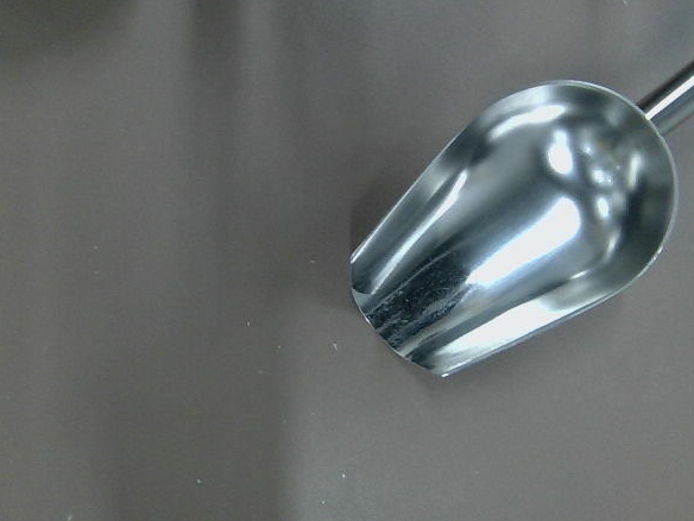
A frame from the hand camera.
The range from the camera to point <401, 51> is 271 millimetres.
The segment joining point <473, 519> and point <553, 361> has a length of 87 millimetres.
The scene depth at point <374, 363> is 272 millimetres.
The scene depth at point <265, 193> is 271 millimetres.
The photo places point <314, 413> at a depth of 272 millimetres.
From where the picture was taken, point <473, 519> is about 273 millimetres away.
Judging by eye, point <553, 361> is 272 millimetres from the camera.
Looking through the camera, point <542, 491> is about 273 millimetres away.
